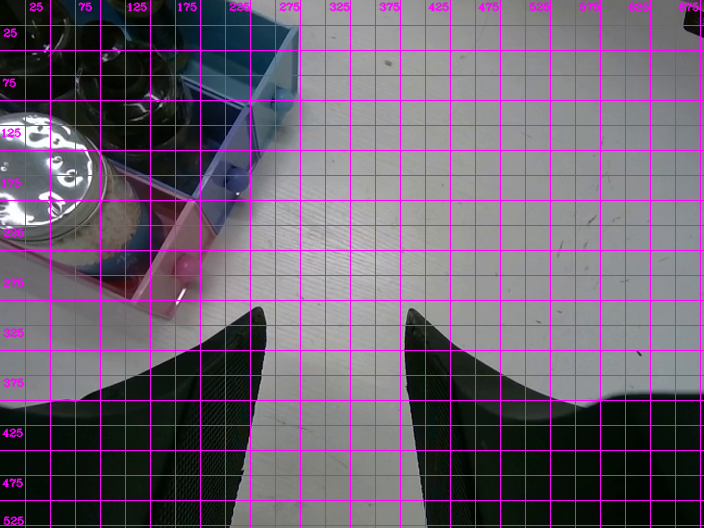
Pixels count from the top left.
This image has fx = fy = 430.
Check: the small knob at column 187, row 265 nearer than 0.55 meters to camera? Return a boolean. True
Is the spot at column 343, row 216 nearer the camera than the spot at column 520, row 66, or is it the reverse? The spot at column 343, row 216
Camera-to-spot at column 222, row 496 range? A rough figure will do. About 0.10 meters
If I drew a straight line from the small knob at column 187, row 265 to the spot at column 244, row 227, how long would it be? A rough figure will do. About 0.07 meters
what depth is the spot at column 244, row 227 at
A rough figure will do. About 0.35 meters
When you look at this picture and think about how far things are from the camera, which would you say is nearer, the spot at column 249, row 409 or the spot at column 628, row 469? The spot at column 628, row 469
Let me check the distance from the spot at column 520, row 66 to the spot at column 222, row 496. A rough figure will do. About 0.45 meters
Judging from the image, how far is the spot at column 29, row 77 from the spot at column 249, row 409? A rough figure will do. About 0.24 meters
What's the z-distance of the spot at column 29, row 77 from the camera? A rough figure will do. About 0.24 meters
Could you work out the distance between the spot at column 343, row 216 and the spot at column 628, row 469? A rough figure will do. About 0.33 meters
